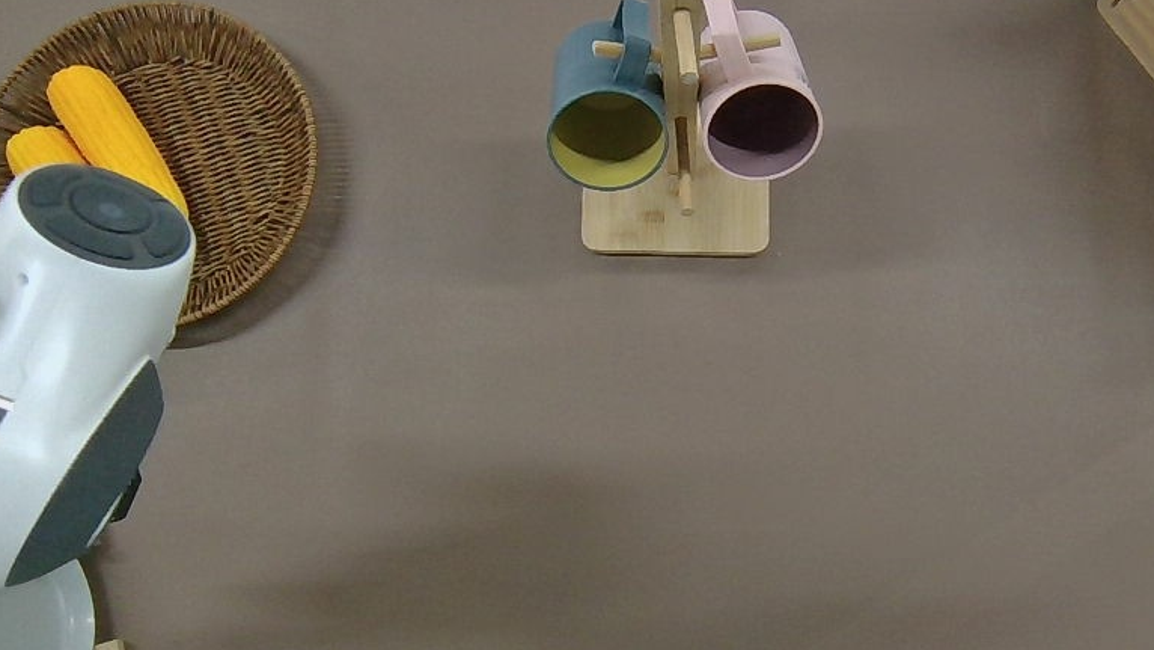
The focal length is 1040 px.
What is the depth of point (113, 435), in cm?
43.3
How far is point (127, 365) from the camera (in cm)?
44.9
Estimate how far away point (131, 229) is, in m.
0.447
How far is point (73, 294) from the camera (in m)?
0.424
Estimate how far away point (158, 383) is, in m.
0.472
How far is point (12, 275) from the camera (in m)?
0.422
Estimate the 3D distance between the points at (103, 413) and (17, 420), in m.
0.032
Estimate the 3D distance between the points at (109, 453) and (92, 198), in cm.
10.9
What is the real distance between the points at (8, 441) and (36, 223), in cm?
8.8
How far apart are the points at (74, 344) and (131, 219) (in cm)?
6.1
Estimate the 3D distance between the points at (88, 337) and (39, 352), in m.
0.018
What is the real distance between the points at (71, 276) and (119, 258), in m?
0.019
